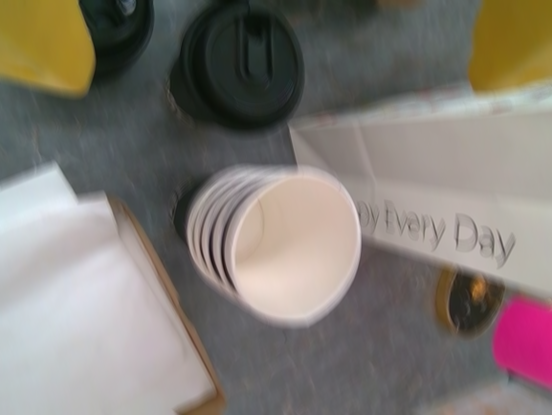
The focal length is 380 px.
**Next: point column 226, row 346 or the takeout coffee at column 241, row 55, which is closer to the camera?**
takeout coffee at column 241, row 55

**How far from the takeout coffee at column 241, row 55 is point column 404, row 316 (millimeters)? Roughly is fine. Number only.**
441

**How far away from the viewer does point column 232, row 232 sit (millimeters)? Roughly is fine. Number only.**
191

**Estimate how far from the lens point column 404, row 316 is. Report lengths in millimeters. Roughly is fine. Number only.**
533

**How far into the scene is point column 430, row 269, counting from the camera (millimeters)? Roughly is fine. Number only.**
548

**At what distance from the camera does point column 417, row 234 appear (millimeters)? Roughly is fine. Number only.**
291

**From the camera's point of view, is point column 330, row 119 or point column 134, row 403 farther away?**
point column 330, row 119

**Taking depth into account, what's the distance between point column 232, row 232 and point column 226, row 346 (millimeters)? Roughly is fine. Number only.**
248

